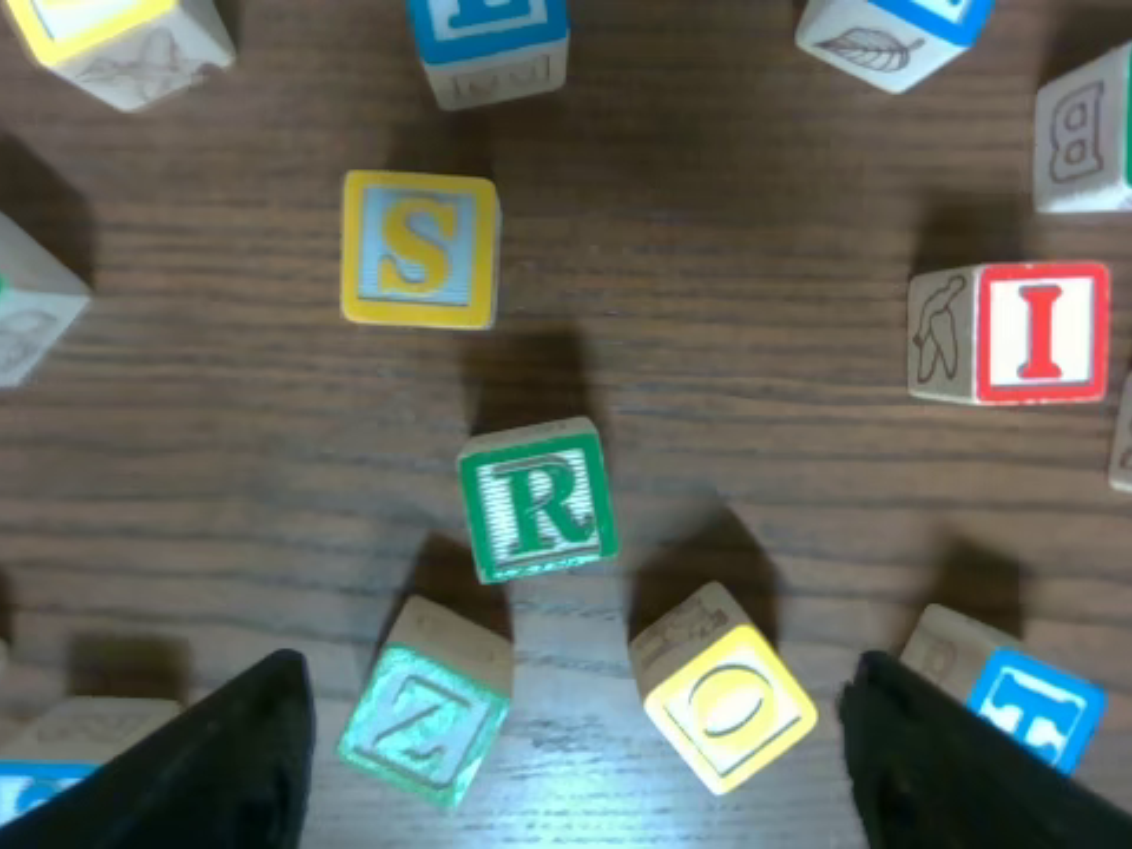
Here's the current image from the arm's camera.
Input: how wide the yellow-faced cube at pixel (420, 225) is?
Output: 3.1 cm
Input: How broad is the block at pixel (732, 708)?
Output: 3.0 cm
